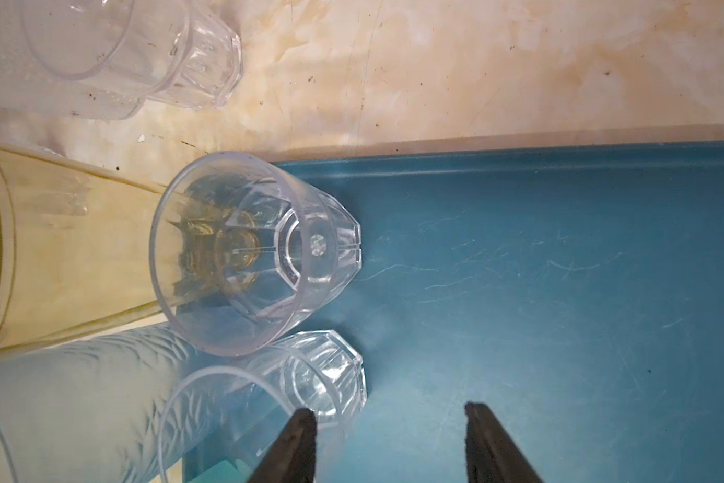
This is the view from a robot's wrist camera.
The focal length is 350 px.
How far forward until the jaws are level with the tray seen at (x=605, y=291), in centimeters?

10.2

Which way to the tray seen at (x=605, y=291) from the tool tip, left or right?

right

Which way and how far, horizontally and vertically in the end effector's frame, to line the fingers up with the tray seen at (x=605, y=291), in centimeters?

right by 12.1 and down by 2.5

